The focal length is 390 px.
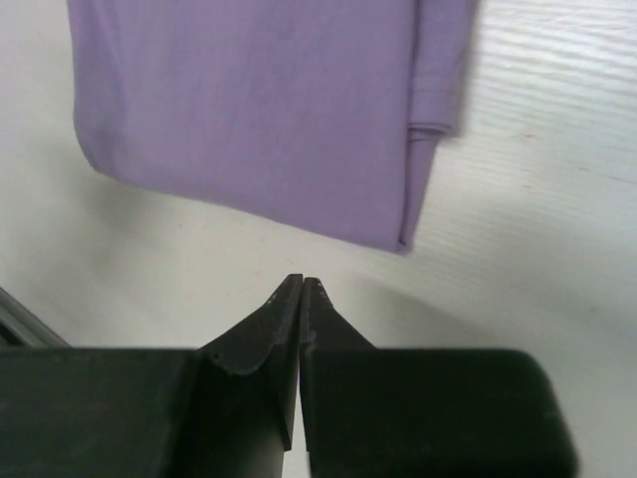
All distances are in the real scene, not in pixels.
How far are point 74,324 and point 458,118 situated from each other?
406mm

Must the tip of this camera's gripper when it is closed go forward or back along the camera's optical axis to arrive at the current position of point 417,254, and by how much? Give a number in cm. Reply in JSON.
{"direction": "forward", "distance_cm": 4.7}

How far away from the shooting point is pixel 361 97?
195 millimetres

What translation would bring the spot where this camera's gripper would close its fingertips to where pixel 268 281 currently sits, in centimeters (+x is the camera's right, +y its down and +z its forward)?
(-2.6, 0.7, 10.0)

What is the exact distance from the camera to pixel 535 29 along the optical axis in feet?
0.509

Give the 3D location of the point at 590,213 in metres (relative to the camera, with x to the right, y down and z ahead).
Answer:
(0.111, -0.013, 0.157)

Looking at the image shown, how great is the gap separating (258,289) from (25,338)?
1.239ft

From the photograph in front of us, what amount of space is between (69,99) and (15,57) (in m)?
0.091

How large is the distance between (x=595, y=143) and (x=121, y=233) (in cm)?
32.3

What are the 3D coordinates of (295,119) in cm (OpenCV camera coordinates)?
(-1.3, -6.8, 21.3)

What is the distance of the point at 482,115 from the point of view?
0.170m

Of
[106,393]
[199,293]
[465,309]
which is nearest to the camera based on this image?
[106,393]

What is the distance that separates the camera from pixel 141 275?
0.318 meters

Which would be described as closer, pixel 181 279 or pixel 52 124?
pixel 181 279

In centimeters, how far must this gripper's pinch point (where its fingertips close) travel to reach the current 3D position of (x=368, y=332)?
8.4

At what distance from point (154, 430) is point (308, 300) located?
0.288 feet

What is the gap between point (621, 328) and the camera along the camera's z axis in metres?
0.158

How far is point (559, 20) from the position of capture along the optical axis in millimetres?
151

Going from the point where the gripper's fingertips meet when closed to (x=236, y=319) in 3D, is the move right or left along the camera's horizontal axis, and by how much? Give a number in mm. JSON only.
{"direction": "left", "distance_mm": 51}

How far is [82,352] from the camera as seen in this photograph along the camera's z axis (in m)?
0.035

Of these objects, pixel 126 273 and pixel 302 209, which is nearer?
pixel 302 209

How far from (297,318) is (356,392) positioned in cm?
8.3

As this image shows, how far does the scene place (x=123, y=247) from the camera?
324mm

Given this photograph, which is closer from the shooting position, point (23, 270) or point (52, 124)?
point (52, 124)

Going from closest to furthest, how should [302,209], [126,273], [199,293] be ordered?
[302,209], [199,293], [126,273]

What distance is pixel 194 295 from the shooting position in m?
0.289

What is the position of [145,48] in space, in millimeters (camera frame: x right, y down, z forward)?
(-119, -135, 264)
